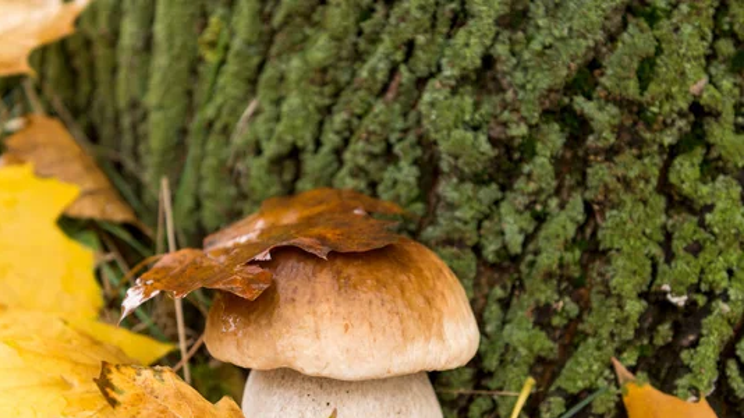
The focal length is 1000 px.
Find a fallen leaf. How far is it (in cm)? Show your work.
Pixel: (268, 233)
Edges: (128, 291), (399, 208)
Size in the image = √((399 − 128)² + (291 − 208)²) = 283 px
Physical size ≈ 8.2 cm
Depth = focal length × physical size ÷ size in the image = 1000 × 8.2 ÷ 283 = 29.0 cm
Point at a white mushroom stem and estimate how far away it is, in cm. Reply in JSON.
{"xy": [355, 417], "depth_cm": 29.2}
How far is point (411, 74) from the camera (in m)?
0.322
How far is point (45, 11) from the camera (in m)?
0.404
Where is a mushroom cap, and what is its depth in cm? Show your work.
Pixel: (350, 315)
Edges: (208, 323), (470, 310)
Size in the image = √((470 − 208)² + (323 − 310)²) = 262 px
Physical size ≈ 7.3 cm
Depth = focal length × physical size ÷ size in the image = 1000 × 7.3 ÷ 262 = 27.9 cm
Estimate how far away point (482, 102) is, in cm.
31.4
